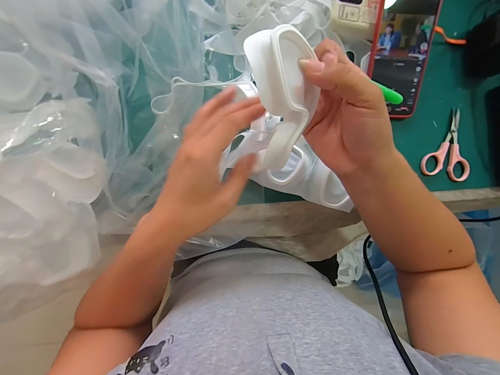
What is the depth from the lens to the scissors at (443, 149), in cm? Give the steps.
Edge pixels: (454, 108), (454, 182)
Physical size parallel to the image plane ≈ 11.2 cm
Apparent size = 182 − 108 = 74 px
Focal length ≈ 210 px
Depth = focal length × physical size / apparent size = 210 × 11.2 / 74 = 31.8 cm
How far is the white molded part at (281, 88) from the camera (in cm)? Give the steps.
Edge pixels: (266, 29), (279, 169)
Physical size parallel to the image plane ≈ 11.8 cm
Apparent size = √((279 − 266)² + (169 − 29)²) = 141 px
Depth = focal length × physical size / apparent size = 210 × 11.8 / 141 = 17.6 cm
